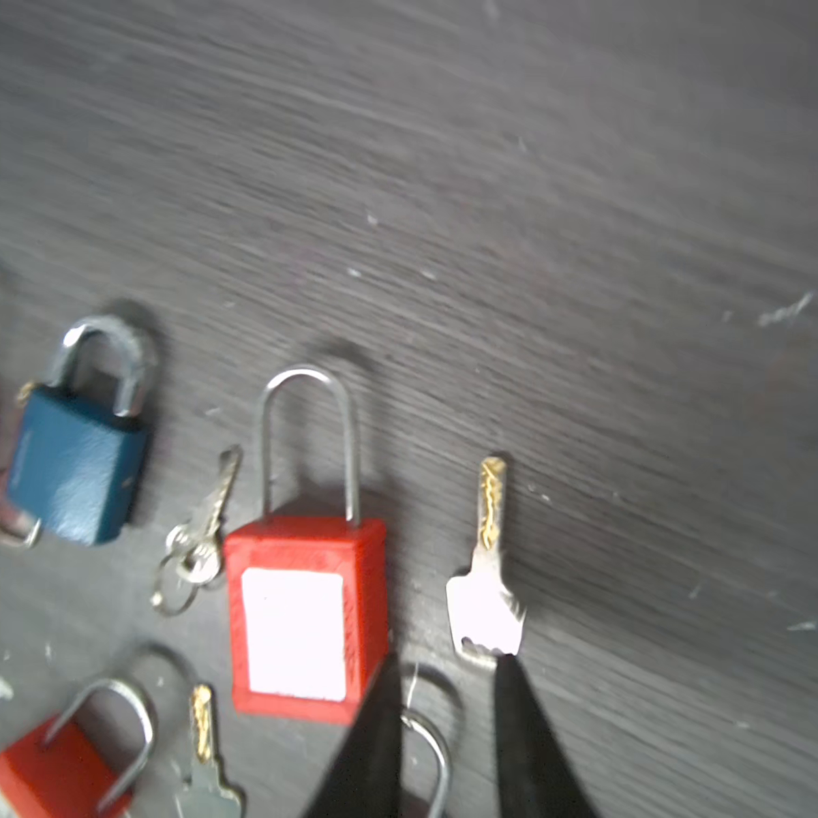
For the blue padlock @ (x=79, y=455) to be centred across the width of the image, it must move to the right.
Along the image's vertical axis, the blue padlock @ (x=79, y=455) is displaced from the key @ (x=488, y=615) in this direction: up.
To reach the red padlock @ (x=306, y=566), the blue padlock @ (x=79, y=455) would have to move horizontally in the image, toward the right.
